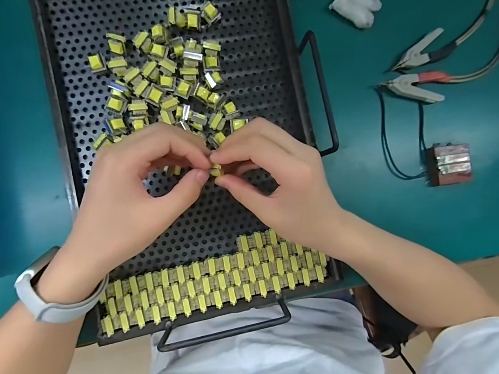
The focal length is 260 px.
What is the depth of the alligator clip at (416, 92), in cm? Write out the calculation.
Opposite edges: (380, 83), (444, 100)
Actual size ≈ 8.3 cm
Apparent size = √((444 − 380)² + (100 − 83)²) = 66 px
Depth = focal length × actual size / apparent size = 260 × 8.3 / 66 = 32.7 cm
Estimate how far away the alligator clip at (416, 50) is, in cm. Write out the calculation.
Opposite edges: (391, 70), (442, 28)
Actual size ≈ 8.5 cm
Apparent size = √((442 − 391)² + (70 − 28)²) = 66 px
Depth = focal length × actual size / apparent size = 260 × 8.5 / 66 = 33.5 cm
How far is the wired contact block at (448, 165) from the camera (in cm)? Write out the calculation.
Opposite edges: (424, 165), (471, 165)
Actual size ≈ 6.0 cm
Apparent size = 471 − 424 = 47 px
Depth = focal length × actual size / apparent size = 260 × 6.0 / 47 = 33.2 cm
